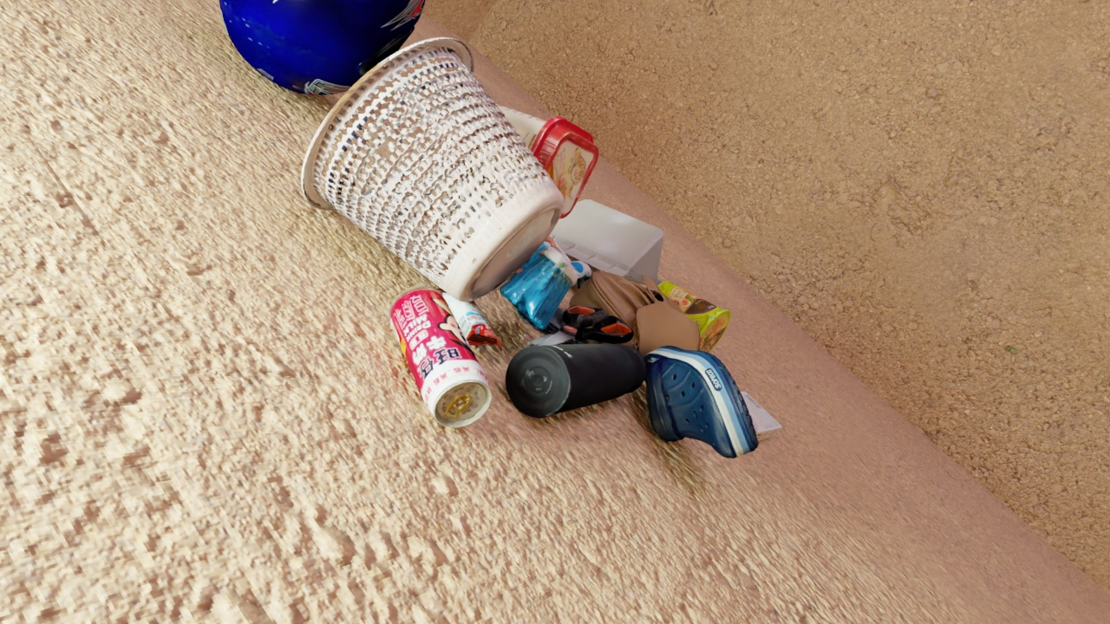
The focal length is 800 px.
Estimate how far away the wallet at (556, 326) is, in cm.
102.5
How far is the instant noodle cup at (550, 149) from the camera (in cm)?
94.9
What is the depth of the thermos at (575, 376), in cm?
85.7
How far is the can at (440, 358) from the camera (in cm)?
67.3
